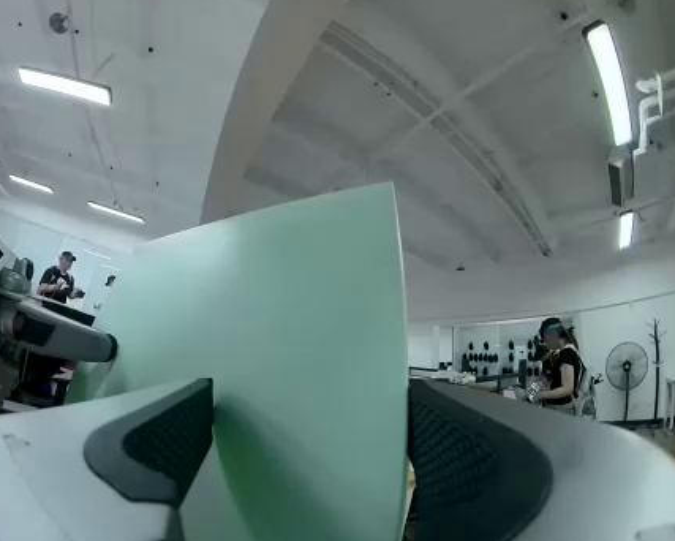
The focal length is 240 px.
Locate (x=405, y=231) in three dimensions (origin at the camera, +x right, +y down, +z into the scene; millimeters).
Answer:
(1369, -771, 4709)

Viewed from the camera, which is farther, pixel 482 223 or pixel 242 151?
pixel 482 223

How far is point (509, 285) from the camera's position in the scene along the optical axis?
17.345ft

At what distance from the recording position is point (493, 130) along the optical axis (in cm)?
210.1

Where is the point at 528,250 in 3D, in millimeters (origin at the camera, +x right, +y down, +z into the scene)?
(4313, -419, 4683)

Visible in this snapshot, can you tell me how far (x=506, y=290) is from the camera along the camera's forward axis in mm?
5333

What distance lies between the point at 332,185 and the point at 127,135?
3.457 meters

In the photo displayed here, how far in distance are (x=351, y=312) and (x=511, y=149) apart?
10.685 feet

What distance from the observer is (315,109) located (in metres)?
2.352

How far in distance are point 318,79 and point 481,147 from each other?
74.66 inches

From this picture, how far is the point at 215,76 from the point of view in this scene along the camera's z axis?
76.29 inches

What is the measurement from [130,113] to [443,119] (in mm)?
3965

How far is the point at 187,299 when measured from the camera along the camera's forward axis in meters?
0.119

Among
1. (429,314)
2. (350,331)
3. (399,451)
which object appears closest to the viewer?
(399,451)

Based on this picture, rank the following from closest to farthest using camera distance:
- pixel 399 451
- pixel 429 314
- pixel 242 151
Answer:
pixel 399 451, pixel 242 151, pixel 429 314

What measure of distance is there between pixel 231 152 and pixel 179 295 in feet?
4.570

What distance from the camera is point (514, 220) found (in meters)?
3.759

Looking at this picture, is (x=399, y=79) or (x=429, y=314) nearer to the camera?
(x=399, y=79)

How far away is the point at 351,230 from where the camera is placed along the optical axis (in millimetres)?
113

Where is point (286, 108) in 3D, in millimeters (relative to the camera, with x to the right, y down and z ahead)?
(-536, -1834, 2331)

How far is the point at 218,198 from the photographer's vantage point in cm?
169.0

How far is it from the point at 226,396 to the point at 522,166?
3587 mm

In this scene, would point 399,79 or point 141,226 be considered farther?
point 141,226
